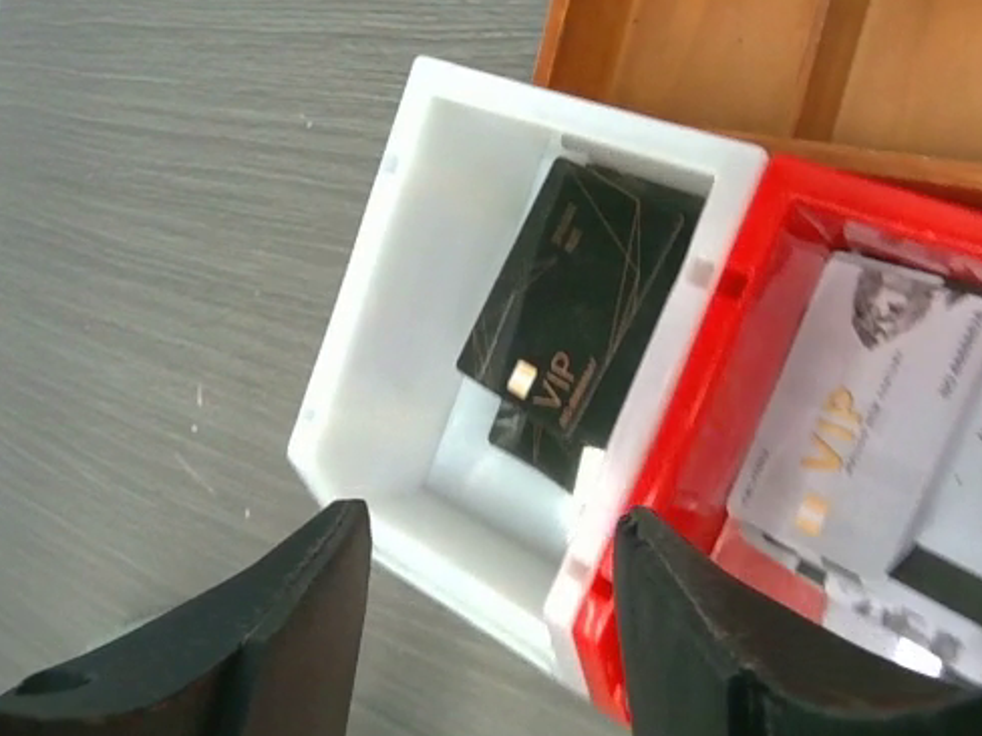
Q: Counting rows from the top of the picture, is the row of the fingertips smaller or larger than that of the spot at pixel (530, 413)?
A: The row number is larger for the fingertips.
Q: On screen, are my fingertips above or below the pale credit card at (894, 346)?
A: In the image, the fingertips are below the pale credit card at (894, 346).
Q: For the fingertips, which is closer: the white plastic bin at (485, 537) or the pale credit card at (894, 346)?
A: The pale credit card is closer.
